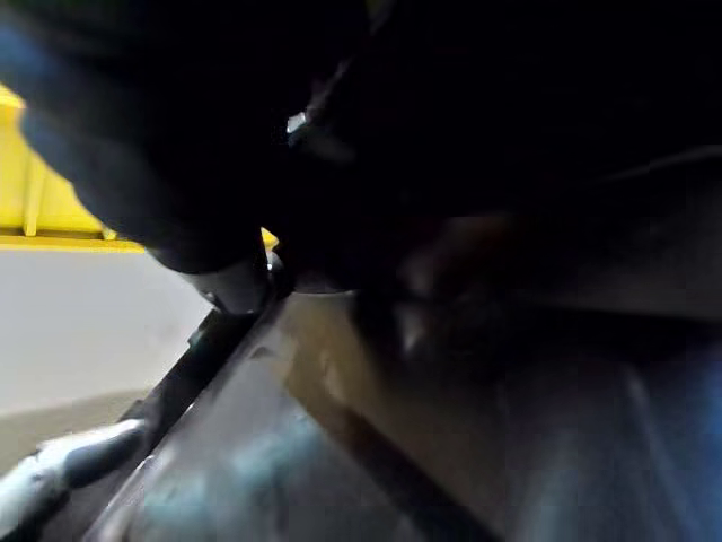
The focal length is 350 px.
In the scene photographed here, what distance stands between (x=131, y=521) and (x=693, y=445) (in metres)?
0.14

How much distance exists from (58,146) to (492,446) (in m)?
0.10

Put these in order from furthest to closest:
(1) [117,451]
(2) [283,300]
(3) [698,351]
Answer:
1. (2) [283,300]
2. (1) [117,451]
3. (3) [698,351]

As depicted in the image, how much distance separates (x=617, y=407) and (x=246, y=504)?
89 millimetres

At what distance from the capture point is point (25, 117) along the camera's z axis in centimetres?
5.8

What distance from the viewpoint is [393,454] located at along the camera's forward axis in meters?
0.10

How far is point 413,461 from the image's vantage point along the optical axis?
9.0 cm

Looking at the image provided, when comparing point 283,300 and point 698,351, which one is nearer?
point 698,351

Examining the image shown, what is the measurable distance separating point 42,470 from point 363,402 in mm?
90

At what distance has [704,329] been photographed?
0.205 feet

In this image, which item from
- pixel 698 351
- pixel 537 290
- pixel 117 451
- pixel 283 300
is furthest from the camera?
pixel 283 300

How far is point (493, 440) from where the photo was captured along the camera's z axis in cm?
8.3

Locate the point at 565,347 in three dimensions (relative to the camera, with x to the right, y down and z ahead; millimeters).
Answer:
(51, 14, 82)

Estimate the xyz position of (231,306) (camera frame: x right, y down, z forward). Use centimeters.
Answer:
(-3.1, 0.5, 10.0)

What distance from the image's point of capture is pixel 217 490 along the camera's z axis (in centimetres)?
9.9

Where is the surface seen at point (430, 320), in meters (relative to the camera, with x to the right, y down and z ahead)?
(0.025, 0.010, 0.104)

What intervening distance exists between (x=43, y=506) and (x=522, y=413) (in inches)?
4.81

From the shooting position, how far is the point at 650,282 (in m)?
0.07

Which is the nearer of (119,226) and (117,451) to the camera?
(119,226)

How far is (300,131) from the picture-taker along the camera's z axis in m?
0.09

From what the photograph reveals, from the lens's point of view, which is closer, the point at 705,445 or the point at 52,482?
the point at 705,445

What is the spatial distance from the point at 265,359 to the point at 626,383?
101mm

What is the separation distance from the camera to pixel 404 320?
108 millimetres
